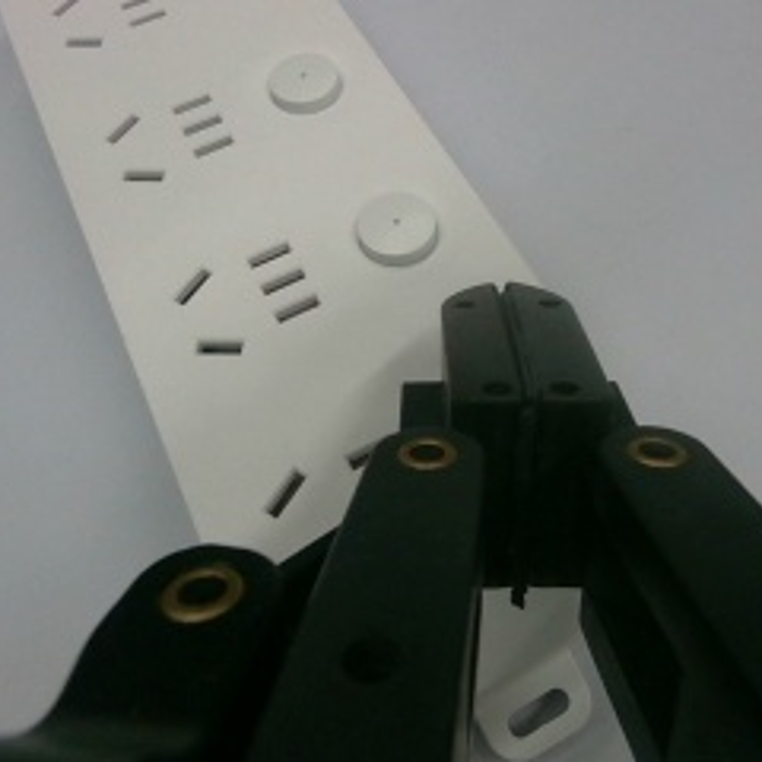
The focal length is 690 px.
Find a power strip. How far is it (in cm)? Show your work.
Pixel: (287, 223)
Edges: (109, 291), (451, 162)
Size in the image = sqrt((451 - 109)^2 + (291 - 162)^2) = 366 px
Actual size: about 6.7 cm
Depth = focal length * actual size / size in the image = 690 * 6.7 / 366 = 12.6 cm
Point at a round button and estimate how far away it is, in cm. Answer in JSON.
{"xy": [306, 77], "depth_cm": 14.1}
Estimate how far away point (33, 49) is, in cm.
14.9
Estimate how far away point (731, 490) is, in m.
0.07
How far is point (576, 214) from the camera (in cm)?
16.5
